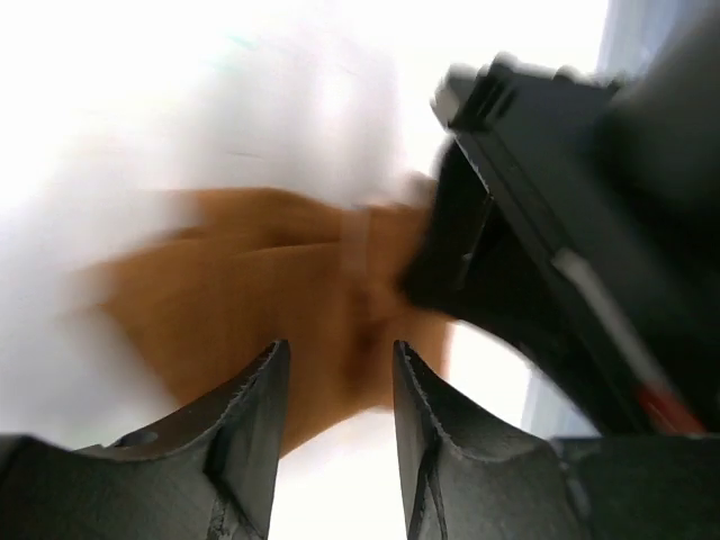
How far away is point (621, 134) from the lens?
81 mm

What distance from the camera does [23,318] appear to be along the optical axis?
4.86 inches

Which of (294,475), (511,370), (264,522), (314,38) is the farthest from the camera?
(511,370)

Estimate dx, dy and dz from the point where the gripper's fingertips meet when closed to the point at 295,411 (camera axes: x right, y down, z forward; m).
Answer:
(-0.018, 0.026, 0.014)

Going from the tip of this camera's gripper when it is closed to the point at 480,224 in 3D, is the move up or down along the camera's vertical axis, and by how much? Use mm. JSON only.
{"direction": "up", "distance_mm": 38}

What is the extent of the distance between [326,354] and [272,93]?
9.8 centimetres

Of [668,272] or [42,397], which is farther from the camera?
[42,397]

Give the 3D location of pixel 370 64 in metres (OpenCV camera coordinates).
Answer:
(0.001, -0.088, 0.183)

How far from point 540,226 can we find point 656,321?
0.091ft

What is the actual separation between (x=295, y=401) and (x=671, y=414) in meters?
0.12

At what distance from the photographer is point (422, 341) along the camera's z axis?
0.591 feet

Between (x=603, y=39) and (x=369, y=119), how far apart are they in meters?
0.21

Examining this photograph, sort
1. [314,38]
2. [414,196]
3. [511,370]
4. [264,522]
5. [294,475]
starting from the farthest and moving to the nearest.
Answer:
[511,370] > [414,196] > [294,475] > [314,38] > [264,522]

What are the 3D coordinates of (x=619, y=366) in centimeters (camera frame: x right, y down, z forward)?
(4.4, 1.6, 7.7)

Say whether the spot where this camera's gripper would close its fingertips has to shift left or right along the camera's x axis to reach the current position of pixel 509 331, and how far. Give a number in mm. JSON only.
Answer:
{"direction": "right", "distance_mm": 47}

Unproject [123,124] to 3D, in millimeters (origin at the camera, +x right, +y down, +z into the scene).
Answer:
(-74, -45, 132)

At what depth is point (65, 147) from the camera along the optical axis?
0.12 meters

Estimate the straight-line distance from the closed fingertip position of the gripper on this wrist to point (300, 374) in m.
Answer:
0.02

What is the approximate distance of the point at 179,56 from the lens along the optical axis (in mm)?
138

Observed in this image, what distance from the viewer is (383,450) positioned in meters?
0.22

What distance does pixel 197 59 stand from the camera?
0.14 m

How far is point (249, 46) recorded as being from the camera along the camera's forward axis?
0.15m

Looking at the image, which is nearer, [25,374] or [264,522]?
[264,522]

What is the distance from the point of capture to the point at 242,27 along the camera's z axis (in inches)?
5.87

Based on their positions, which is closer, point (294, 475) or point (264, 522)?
point (264, 522)

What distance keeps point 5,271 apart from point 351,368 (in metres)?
0.11
